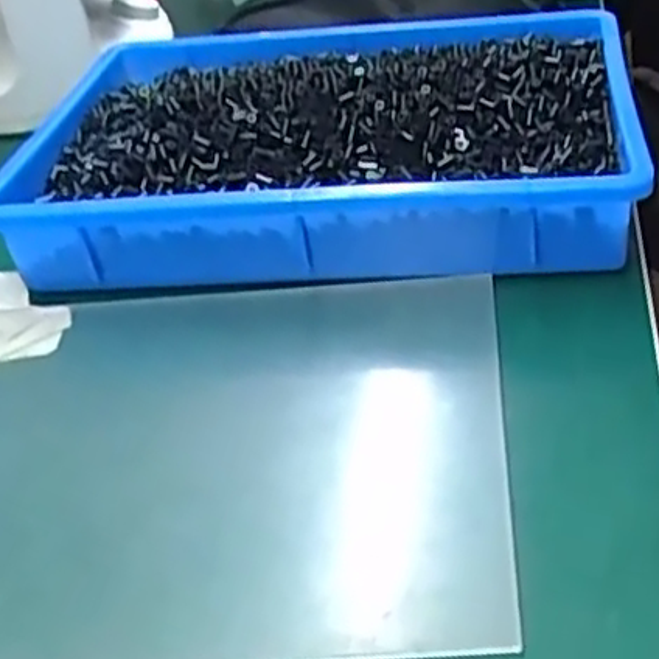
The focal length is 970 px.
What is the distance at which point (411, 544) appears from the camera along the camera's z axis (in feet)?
1.29

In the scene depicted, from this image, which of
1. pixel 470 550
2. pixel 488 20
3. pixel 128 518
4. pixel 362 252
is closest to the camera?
pixel 470 550

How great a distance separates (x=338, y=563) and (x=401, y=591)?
0.099 feet

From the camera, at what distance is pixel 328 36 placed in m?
0.68

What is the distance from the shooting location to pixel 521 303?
51.0 cm

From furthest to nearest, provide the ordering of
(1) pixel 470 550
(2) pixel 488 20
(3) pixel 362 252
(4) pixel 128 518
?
(2) pixel 488 20, (3) pixel 362 252, (4) pixel 128 518, (1) pixel 470 550

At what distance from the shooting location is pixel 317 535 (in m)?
0.41

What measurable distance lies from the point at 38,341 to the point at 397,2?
364 millimetres

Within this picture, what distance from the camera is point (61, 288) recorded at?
1.892ft

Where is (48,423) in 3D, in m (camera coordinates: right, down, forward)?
(-0.131, 0.044, 0.479)

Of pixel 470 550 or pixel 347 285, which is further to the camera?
pixel 347 285

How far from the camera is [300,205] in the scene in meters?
0.51

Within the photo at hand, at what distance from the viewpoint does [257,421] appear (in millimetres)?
466

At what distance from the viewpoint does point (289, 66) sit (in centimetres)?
61.4

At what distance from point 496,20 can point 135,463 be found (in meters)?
0.40

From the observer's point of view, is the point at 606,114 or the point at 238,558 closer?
the point at 238,558

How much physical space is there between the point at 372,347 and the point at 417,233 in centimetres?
6.7

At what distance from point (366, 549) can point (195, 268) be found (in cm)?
22.1

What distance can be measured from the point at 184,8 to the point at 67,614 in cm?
90.3

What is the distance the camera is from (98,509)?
43.7cm

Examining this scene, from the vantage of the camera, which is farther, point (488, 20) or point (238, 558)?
point (488, 20)

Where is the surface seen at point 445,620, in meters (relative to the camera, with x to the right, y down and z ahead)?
(0.043, 0.106, 0.362)

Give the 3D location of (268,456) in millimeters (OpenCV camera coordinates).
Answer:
(-27, 57, 448)
